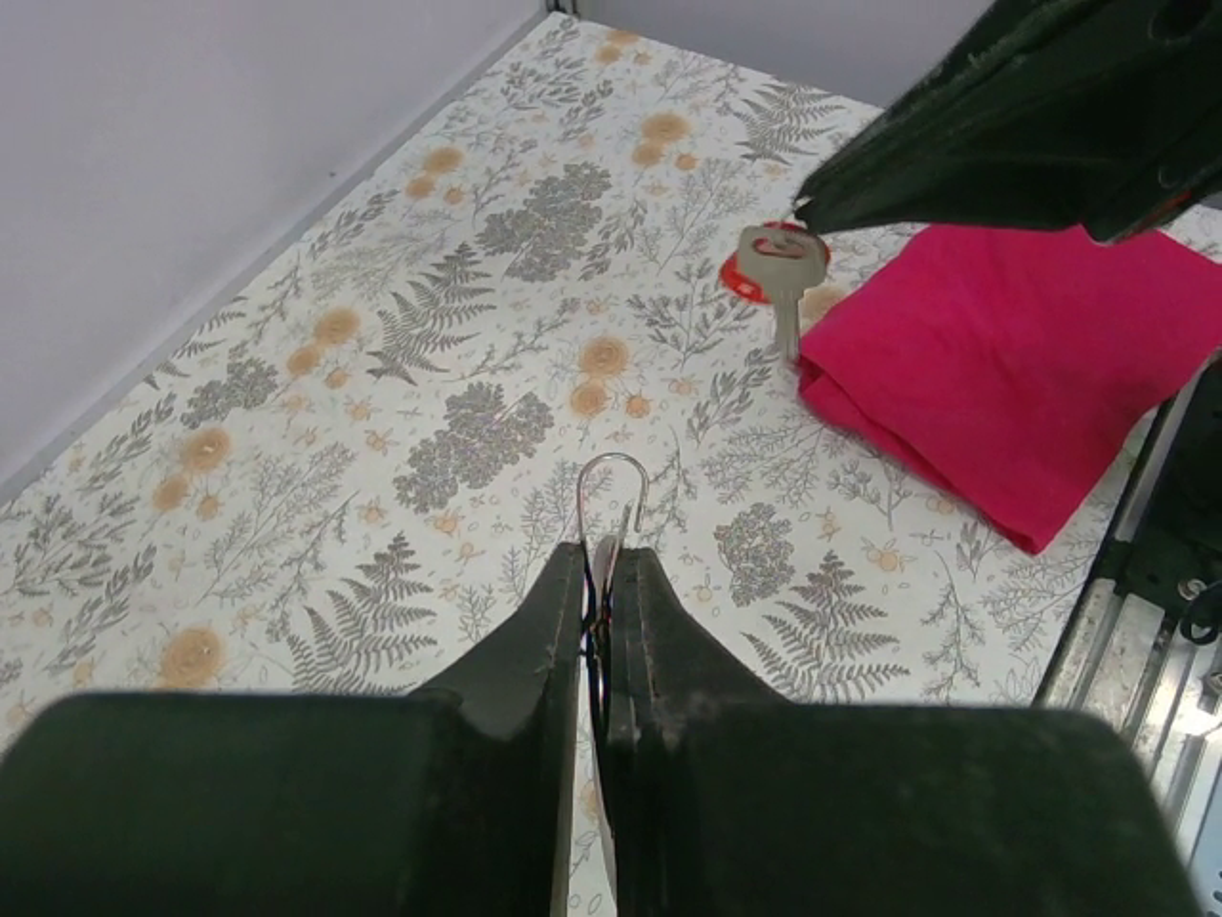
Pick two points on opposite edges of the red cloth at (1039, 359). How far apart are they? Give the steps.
Real span: about 21.3 cm
Opposite edges: (907, 244), (1125, 433)
Apparent span = sqrt((1125 - 907)^2 + (433 - 244)^2) = 289 px
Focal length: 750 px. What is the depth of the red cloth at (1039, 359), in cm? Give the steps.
Depth = focal length * real span / apparent span = 750 * 21.3 / 289 = 55.3 cm
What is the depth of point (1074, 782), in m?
0.031
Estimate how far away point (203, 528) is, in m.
0.553
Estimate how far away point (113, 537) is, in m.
0.557
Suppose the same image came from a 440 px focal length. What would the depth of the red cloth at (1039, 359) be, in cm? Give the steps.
Depth = focal length * real span / apparent span = 440 * 21.3 / 289 = 32.4 cm
